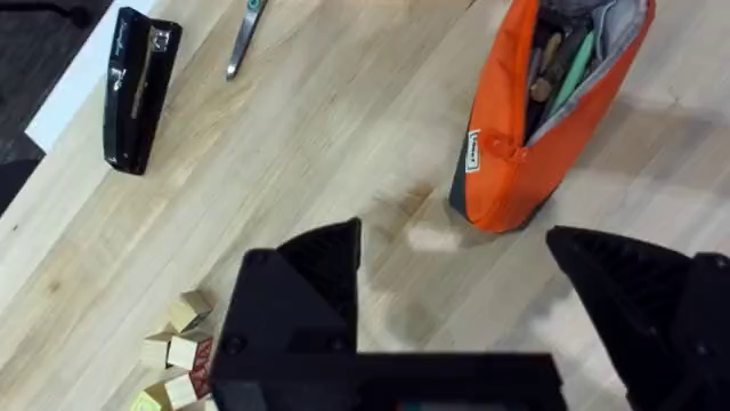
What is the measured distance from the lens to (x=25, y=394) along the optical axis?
511 mm

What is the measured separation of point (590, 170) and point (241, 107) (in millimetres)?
371

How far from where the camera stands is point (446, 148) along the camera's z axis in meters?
0.422

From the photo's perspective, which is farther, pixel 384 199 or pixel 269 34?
pixel 269 34

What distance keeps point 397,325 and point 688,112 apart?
13.21 inches

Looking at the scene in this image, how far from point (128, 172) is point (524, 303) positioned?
1.492 ft

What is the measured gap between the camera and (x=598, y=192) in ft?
1.276

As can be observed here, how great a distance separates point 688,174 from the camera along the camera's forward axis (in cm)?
37.5

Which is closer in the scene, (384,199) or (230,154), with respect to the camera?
(384,199)

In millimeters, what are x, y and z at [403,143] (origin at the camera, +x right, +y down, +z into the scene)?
(43, -69, 431)

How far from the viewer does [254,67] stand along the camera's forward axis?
47.5cm

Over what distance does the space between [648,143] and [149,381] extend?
57.9 cm

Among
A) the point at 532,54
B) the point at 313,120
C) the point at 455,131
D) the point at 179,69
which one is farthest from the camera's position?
the point at 179,69

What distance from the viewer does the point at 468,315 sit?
404 mm

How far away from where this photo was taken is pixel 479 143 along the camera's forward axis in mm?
357

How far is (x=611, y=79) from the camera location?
33.3 centimetres

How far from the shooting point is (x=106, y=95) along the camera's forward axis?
1.507 ft

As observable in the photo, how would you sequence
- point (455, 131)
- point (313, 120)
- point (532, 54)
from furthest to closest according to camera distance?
point (313, 120), point (455, 131), point (532, 54)

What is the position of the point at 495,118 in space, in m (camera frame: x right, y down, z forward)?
(0.107, -0.073, 0.334)

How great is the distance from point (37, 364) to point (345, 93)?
0.499 m

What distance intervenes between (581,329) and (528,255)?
0.080 meters

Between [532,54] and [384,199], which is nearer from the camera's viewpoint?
[532,54]

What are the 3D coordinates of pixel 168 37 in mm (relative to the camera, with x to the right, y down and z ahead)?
(-227, -201, 486)
